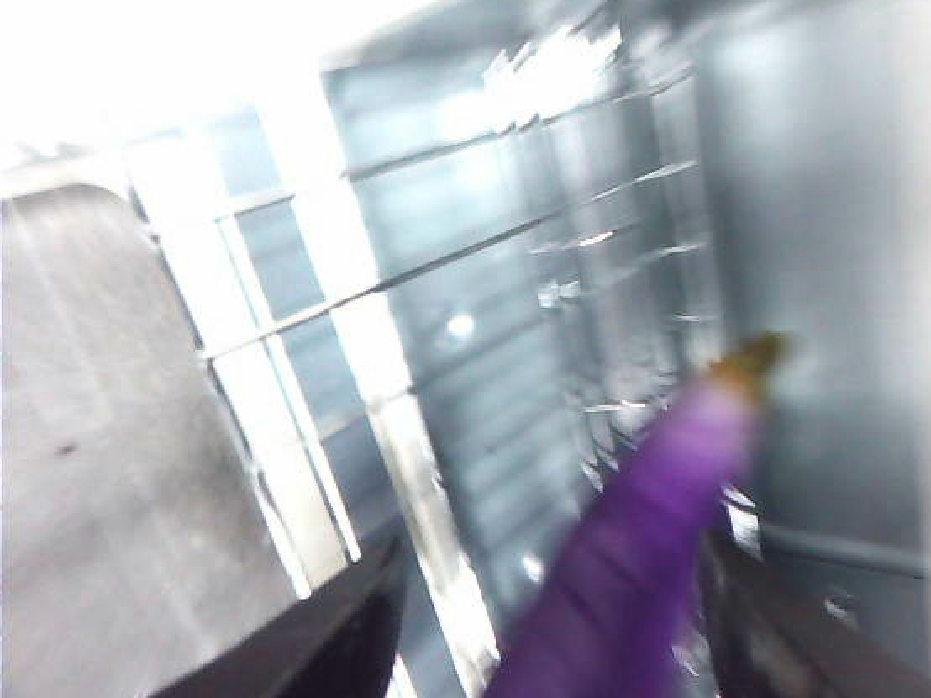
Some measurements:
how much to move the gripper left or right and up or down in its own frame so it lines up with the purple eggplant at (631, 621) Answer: 1.8cm to the right, 4.6cm down
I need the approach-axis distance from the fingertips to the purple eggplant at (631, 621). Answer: 4.1cm
